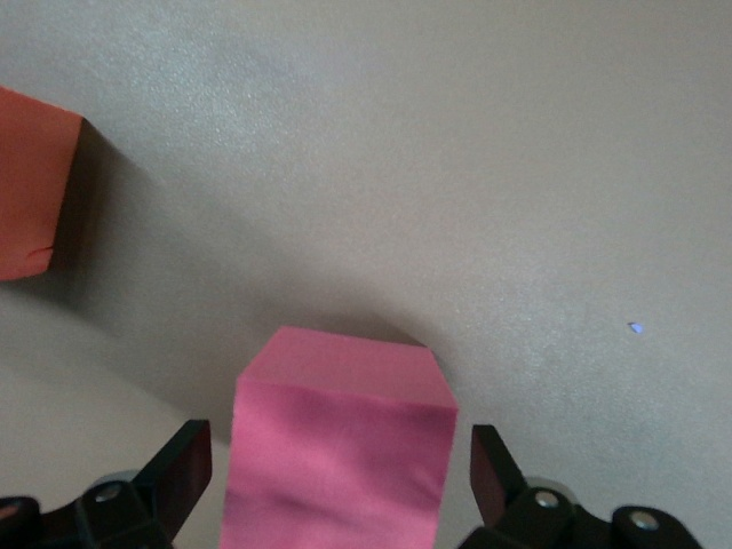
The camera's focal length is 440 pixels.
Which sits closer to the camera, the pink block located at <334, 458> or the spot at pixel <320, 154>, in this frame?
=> The pink block located at <334, 458>
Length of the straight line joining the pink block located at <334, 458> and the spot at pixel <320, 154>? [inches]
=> 4.2 inches
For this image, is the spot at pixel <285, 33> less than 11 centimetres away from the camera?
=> No
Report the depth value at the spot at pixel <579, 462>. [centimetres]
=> 18.5 centimetres
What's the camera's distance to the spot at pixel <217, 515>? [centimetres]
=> 18.5 centimetres
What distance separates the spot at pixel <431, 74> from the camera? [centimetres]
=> 16.5 centimetres
